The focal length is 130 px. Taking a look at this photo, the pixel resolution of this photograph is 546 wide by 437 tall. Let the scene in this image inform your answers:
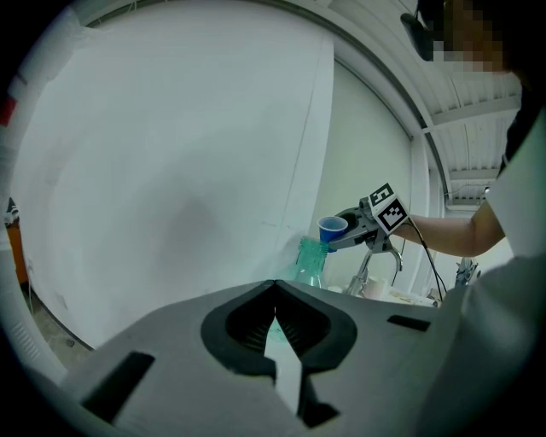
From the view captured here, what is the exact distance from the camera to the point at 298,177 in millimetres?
368

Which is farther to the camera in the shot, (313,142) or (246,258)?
(313,142)

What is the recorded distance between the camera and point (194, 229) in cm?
29.4

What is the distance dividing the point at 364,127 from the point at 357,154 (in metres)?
0.29

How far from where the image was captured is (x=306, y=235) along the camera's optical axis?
1.279ft

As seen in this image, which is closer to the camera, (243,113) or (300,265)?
(300,265)

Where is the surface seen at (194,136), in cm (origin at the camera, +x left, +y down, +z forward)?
(21.0, -21.3, 27.6)

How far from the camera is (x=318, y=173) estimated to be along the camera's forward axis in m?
0.39

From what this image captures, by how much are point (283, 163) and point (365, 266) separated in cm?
47.8

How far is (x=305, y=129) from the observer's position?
36.6 centimetres

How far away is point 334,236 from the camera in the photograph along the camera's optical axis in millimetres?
284

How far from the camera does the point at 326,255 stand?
25.9 centimetres

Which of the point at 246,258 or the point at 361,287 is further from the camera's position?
the point at 361,287

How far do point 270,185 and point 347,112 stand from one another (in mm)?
831

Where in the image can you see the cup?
(332, 228)

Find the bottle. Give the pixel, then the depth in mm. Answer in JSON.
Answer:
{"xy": [310, 261], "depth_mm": 249}

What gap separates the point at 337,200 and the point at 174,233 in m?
0.67

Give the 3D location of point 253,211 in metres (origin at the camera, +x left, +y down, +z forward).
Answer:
(0.052, -0.017, 0.337)

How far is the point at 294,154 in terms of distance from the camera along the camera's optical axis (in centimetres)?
36.0
